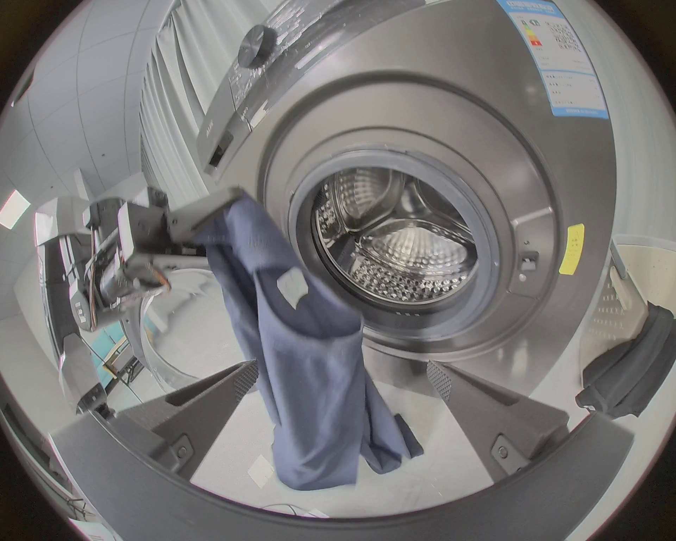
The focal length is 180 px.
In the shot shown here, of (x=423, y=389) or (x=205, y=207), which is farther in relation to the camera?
(x=423, y=389)

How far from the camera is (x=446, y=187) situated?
0.14 m

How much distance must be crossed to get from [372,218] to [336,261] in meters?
0.21

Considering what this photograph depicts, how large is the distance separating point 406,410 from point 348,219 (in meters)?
0.62

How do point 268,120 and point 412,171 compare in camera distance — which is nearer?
point 412,171

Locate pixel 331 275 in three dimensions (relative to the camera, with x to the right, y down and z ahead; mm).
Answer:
(-15, 14, 398)

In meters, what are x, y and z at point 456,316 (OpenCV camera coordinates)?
(0.167, 0.067, 0.227)

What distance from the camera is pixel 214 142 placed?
0.775ft

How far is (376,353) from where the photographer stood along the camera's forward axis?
0.43 m

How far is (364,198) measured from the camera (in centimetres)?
51.2

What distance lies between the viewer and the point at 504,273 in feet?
0.51

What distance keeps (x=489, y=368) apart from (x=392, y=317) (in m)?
0.21

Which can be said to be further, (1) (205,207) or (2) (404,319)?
(2) (404,319)

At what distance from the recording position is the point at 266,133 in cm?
19.5

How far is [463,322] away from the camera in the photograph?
0.728ft

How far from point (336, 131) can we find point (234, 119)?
0.540 ft

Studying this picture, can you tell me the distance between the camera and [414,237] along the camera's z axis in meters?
0.50

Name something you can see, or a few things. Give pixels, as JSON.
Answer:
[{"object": "hanging garment", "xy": [303, 367]}]
